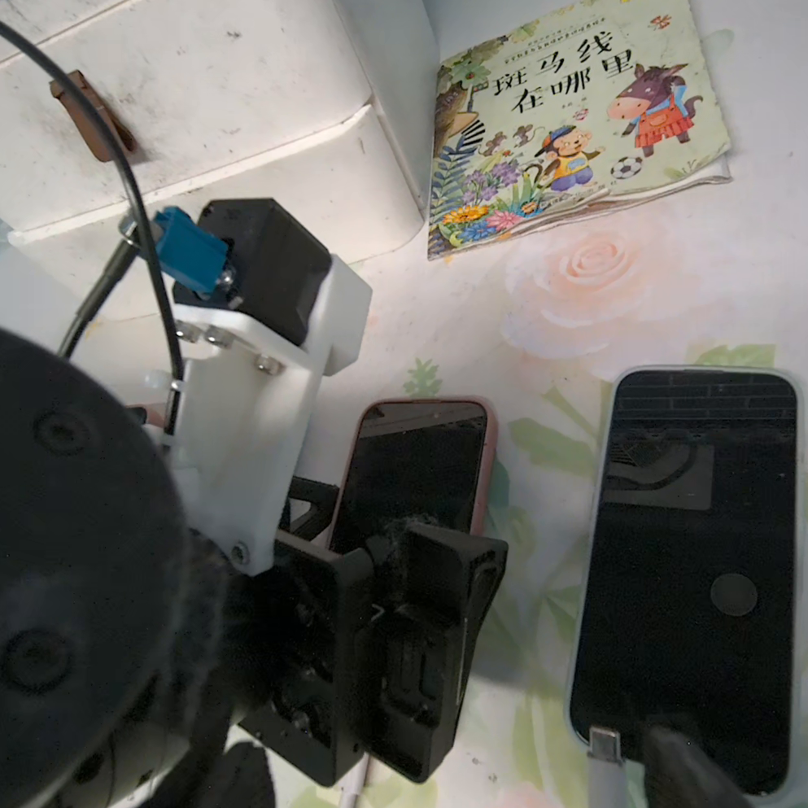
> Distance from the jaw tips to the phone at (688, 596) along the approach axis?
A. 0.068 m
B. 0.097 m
B
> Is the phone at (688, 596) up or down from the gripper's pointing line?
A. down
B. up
A
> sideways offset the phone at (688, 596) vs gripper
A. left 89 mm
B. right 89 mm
B
